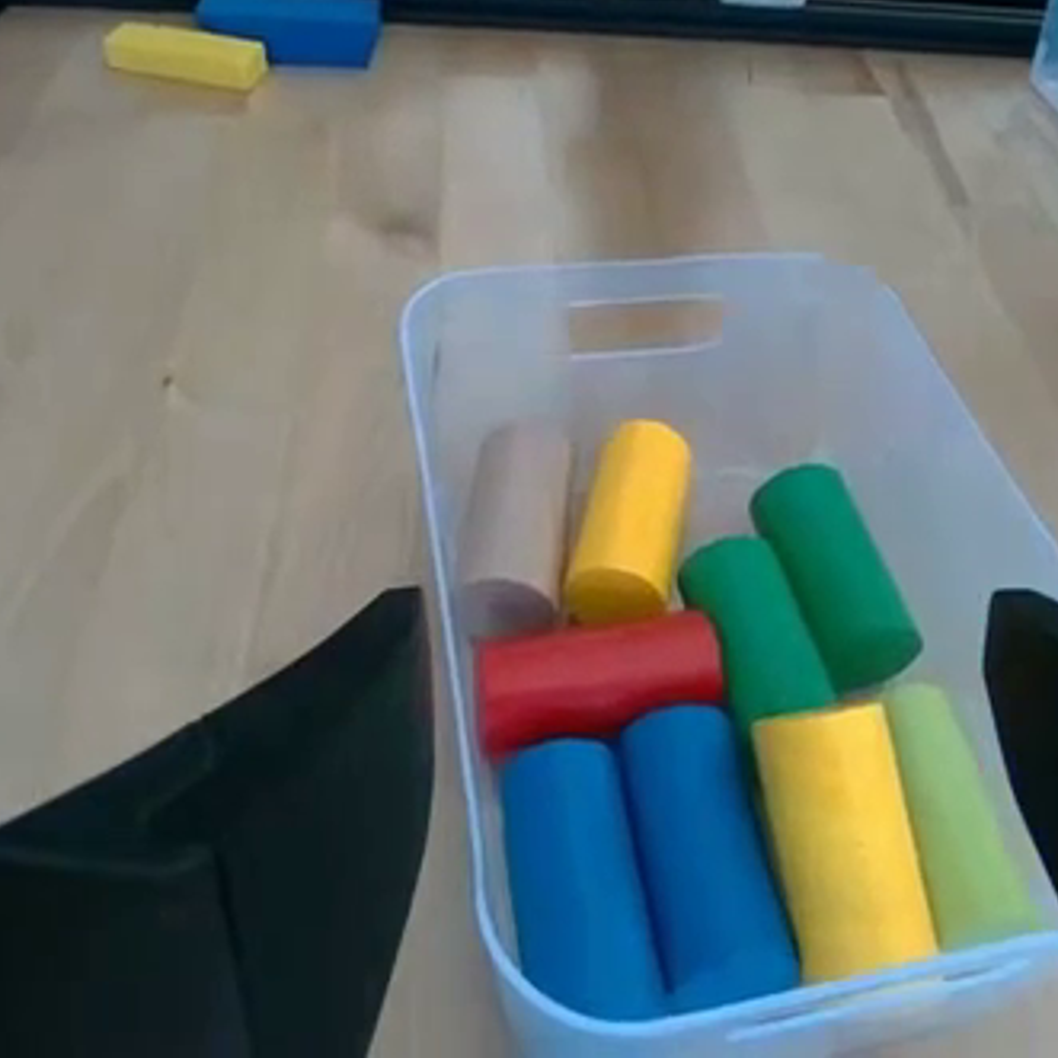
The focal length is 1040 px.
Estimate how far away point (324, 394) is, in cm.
36.2
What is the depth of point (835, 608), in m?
0.281
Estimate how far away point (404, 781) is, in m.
0.090
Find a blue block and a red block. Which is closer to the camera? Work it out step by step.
Blue block: pixel (311, 23), depth ≈ 51.9 cm
Red block: pixel (573, 679), depth ≈ 25.7 cm
Compare the depths: 25.7 < 51.9
Closer: red block
